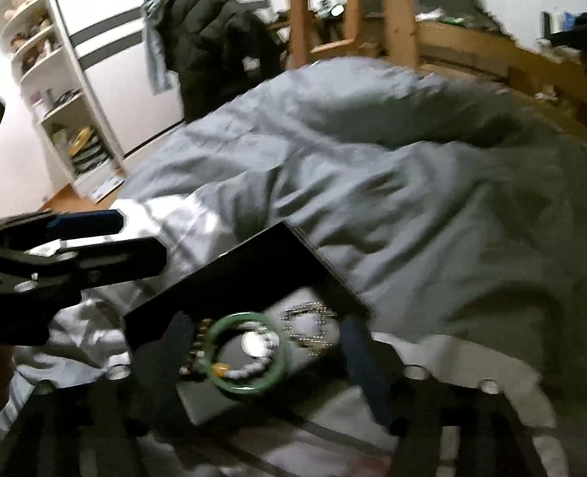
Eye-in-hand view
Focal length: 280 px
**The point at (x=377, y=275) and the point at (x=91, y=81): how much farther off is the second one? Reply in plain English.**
The gap is 0.994m.

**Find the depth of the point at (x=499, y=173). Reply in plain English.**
0.282m or so.

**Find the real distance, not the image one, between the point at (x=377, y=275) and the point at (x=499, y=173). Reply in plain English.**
Close to 0.227m.

